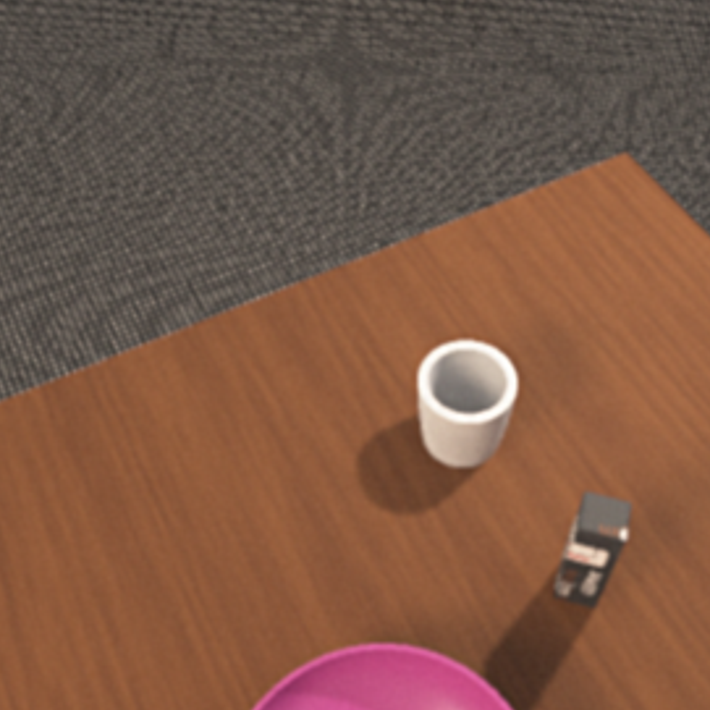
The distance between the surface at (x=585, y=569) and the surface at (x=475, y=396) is 0.149m.
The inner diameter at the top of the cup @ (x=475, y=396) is 0.049m.
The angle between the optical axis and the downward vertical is 36°.
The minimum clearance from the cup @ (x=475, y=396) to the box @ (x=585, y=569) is 0.077m.
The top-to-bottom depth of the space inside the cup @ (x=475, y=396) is 0.053m.
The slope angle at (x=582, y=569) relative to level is 90°.
